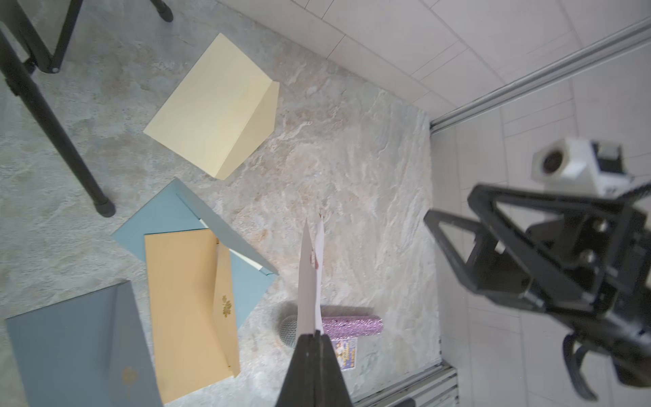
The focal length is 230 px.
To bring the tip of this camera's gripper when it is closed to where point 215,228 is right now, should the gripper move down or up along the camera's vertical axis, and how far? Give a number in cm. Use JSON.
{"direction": "up", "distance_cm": 2.9}

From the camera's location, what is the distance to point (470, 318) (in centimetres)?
65.6

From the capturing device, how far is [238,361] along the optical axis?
36.3cm

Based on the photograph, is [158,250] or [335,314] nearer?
[158,250]

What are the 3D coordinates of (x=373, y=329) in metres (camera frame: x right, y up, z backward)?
(0.122, -0.226, -0.475)

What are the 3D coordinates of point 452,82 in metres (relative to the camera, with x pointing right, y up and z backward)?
(0.347, 0.313, -0.576)

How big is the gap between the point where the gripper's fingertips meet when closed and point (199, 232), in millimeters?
311

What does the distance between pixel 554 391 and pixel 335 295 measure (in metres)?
0.545

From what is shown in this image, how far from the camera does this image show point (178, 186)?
1.109ft

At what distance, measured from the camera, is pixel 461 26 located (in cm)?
43.8

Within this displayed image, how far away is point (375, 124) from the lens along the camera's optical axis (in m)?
0.586

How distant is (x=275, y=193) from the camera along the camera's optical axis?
1.383 feet

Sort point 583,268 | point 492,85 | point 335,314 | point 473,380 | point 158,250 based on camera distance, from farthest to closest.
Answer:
point 473,380 → point 492,85 → point 335,314 → point 158,250 → point 583,268

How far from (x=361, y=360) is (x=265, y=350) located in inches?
9.01

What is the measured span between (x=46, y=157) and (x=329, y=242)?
423 mm

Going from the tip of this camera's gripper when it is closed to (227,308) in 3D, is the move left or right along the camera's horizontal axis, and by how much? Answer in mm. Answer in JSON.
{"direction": "left", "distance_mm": 140}

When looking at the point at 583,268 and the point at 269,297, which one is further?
the point at 269,297

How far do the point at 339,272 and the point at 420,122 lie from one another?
0.513 metres

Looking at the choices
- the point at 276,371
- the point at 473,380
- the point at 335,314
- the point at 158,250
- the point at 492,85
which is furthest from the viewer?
the point at 473,380

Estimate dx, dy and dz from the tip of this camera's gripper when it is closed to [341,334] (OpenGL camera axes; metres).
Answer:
(0.049, -0.162, -0.334)

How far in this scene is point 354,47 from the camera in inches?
19.60

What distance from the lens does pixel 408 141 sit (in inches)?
25.75

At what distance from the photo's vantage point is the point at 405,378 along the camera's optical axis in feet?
1.860

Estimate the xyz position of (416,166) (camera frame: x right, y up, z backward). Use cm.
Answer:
(29.7, 13.0, -66.6)

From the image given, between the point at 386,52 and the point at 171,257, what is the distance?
0.566 meters

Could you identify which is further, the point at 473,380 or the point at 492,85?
the point at 473,380

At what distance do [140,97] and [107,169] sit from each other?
0.105 metres
